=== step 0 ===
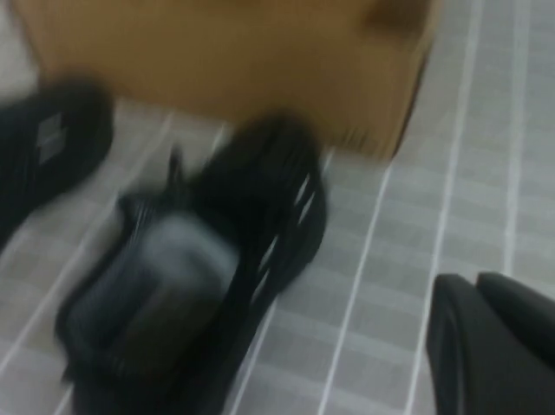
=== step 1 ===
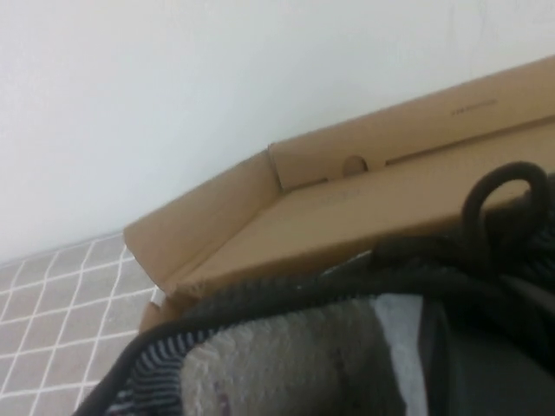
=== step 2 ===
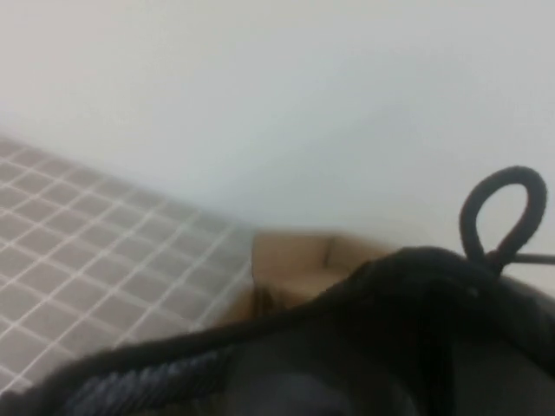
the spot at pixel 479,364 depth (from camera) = 7.9 cm
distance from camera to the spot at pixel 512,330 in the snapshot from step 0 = 9.1 cm
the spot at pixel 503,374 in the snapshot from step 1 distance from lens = 7.6 cm
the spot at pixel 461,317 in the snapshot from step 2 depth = 9.5 cm
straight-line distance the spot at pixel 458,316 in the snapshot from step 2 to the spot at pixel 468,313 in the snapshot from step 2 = 0.2 cm
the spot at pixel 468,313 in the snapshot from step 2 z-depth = 9.6 cm
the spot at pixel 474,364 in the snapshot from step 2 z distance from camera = 7.9 cm
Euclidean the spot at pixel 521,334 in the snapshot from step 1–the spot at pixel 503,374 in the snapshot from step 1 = 1.8 cm
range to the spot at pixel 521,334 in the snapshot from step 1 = 9.1 cm
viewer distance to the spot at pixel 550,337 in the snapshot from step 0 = 8.8 cm
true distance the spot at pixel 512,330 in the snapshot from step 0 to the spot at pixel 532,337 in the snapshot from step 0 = 0.3 cm
